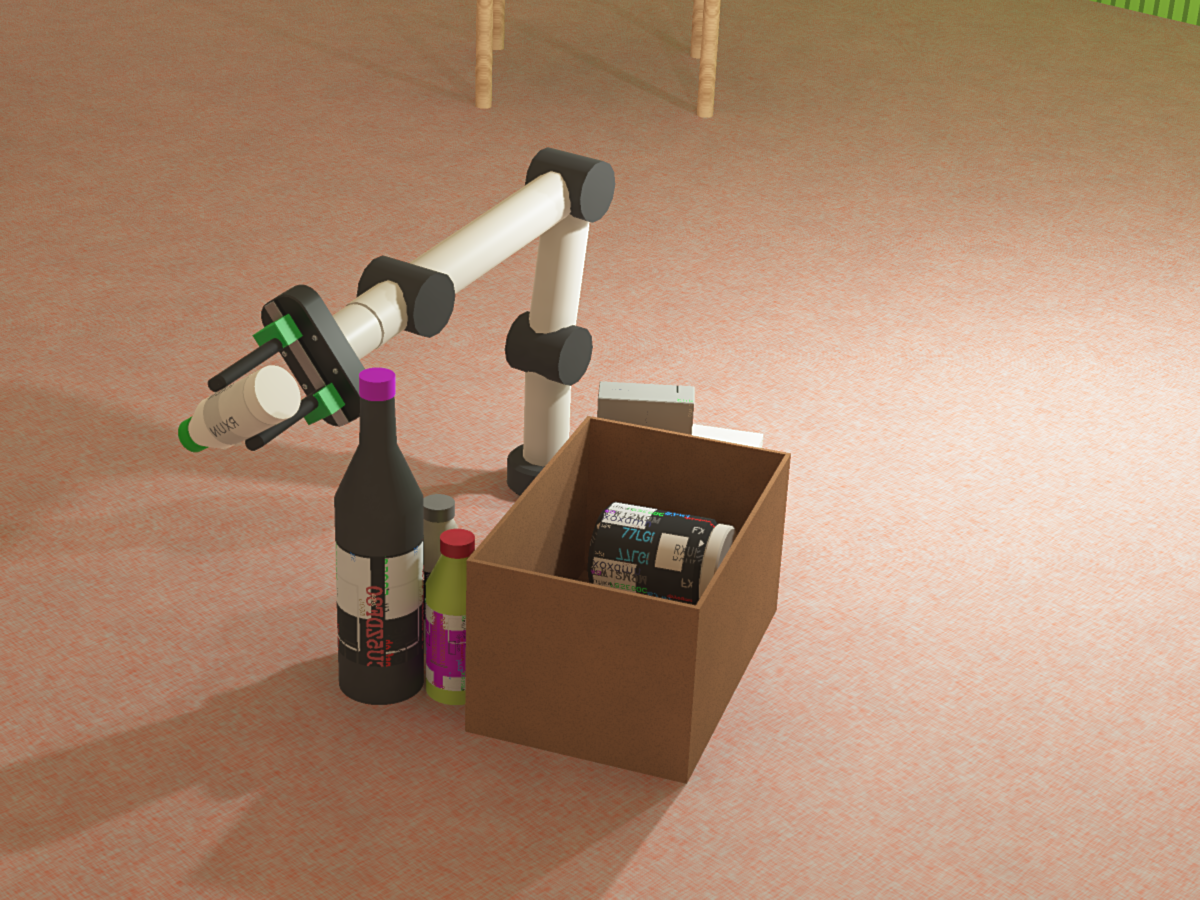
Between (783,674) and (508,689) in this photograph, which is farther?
(783,674)

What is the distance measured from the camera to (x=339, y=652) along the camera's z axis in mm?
1707

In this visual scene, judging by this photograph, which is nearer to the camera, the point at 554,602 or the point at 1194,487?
the point at 554,602

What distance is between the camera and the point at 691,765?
5.323ft

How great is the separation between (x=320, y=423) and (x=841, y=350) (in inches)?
26.53

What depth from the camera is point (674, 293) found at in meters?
2.60

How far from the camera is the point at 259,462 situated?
211.0cm

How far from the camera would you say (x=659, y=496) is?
185.9cm

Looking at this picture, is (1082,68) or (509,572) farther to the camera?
(1082,68)

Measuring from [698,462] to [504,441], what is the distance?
1.322 feet

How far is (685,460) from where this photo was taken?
1833 millimetres

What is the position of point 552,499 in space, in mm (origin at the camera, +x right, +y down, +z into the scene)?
(-44, 45, 1780)

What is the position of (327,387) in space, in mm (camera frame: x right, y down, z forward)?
(-237, -54, 1690)

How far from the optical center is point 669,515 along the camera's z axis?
178.9cm

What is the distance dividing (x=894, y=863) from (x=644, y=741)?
22.8 cm

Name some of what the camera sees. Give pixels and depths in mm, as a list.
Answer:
- jar [657, 552]: 1762 mm

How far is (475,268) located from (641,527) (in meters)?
0.30

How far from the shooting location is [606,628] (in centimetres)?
158.0
